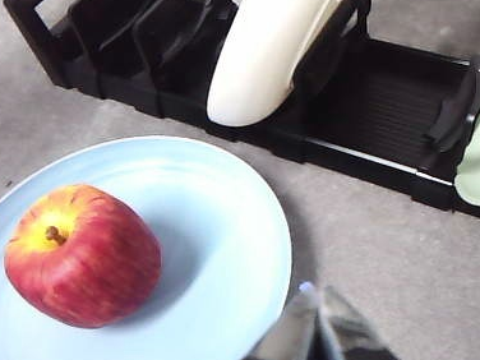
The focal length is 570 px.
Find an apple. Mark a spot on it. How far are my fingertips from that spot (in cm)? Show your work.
Where the fingertips would meet: pixel (317, 304), depth ≈ 13.4 cm
Apple: pixel (82, 255), depth ≈ 27.8 cm
Ahead = object depth − fingertip depth = 27.8 − 13.4 = 14.4 cm
Right of the fingertips ≈ -11.3 cm
Down from the fingertips ≈ 0.4 cm
Distance = √(ahead² + right² + down²) = √(14.4² + (-11.3)² + 0.4²) = 18.3 cm
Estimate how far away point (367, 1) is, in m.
0.393
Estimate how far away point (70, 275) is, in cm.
27.6
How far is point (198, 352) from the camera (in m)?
0.309
